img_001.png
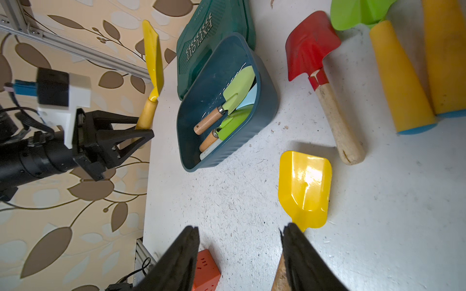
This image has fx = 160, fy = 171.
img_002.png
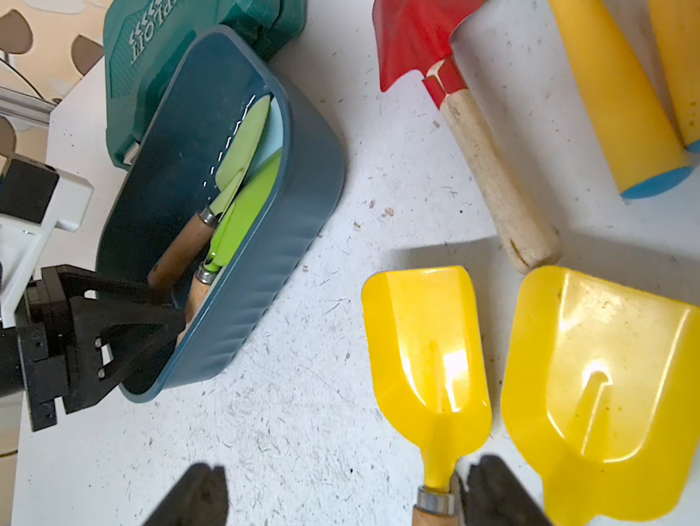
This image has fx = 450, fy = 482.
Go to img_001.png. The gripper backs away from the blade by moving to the left.
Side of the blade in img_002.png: left.
